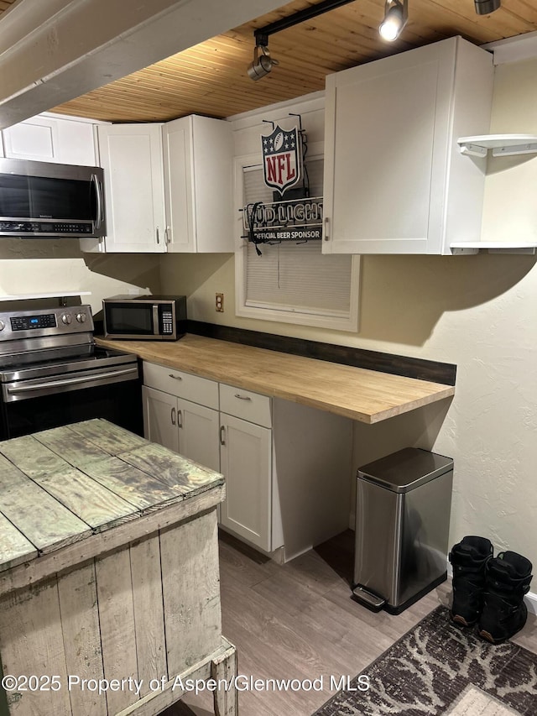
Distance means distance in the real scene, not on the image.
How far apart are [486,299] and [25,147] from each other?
260 cm

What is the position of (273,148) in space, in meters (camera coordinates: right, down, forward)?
(0.03, -1.12, 2.88)

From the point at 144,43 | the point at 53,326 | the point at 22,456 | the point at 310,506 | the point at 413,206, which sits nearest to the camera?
the point at 144,43

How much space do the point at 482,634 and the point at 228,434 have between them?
140cm

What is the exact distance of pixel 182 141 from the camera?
10.4ft

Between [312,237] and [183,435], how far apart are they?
1.30 metres

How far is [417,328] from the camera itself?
2539mm

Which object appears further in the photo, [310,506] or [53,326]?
[53,326]

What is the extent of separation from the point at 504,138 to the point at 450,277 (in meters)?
0.62

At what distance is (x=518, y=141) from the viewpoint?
2.02 meters

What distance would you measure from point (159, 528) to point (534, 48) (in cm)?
214

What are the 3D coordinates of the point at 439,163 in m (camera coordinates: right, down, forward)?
(0.65, -0.74, 2.03)

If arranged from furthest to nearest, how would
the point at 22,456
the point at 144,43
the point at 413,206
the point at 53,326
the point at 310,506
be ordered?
the point at 53,326, the point at 310,506, the point at 413,206, the point at 22,456, the point at 144,43

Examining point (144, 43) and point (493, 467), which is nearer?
point (144, 43)

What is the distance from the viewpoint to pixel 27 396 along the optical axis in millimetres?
2814

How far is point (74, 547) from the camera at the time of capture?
1.26 meters

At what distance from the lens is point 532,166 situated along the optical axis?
208 centimetres

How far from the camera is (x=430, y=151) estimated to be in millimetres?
2051

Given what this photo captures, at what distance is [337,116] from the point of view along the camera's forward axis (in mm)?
2338

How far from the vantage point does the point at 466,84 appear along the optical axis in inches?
78.8

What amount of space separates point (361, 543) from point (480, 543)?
51 cm

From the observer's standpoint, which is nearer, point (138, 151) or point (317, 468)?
point (317, 468)

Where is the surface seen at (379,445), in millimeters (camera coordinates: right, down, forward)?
(586, 460, 2816)
